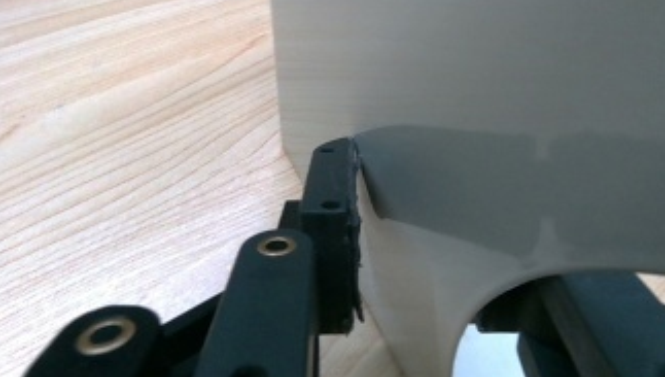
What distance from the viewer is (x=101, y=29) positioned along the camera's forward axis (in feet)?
0.728

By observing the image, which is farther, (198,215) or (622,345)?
(198,215)

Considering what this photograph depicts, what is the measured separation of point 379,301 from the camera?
0.126 meters

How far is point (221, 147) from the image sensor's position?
0.179 metres

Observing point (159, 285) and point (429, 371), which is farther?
point (159, 285)

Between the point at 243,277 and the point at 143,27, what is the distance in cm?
20.2

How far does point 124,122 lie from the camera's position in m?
0.185

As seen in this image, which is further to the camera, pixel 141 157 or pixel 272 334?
pixel 141 157

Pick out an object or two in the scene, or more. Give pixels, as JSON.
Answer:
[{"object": "stiff rack plate", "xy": [550, 95]}]

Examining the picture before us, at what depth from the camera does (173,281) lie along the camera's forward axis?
143 millimetres

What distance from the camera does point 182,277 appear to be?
14.4cm

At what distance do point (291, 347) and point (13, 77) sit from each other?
20.5cm

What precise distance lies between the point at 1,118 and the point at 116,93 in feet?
0.136

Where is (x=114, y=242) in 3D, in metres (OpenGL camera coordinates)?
(-0.071, -0.017, -0.150)

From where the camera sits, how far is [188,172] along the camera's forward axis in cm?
17.0

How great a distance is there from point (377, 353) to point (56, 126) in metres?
0.149

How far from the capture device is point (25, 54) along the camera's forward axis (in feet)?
0.677

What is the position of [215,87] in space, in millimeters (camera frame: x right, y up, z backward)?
(-51, 45, -201)
